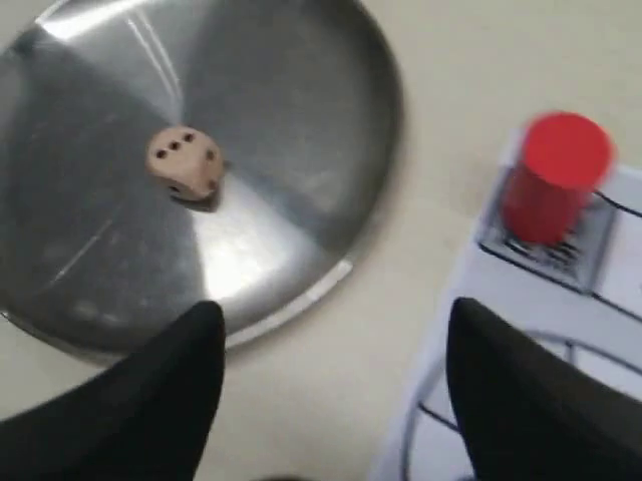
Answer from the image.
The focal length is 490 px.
Q1. Measure how much further back the spot at pixel (490, 46) is relative to the spot at pixel (581, 180). Use cm.
A1. 10.2

Q2. How far away from the viewer does the spot at pixel (232, 304) sit? Use cm.
A2. 23.7

Q3. Estimate the distance from the camera to the spot at pixel (610, 85). Use cm.
A3. 26.8

Q4. If I'm looking through this camera, how far away is the spot at pixel (575, 132)? Use cm.
A4. 19.7

Q5. If I drew a straight line from the spot at pixel (575, 132) to the spot at pixel (581, 180), how long would it be? Use cm.
A5. 2.1

Q6. What's the depth to the spot at pixel (23, 384)? Use cm.
A6. 24.2

Q7. Can you measure the spot at pixel (232, 304) to the spot at pixel (23, 384)? Use cm.
A7. 10.9

Q8. What's the depth to the spot at pixel (404, 230)? Use cm.
A8. 24.8

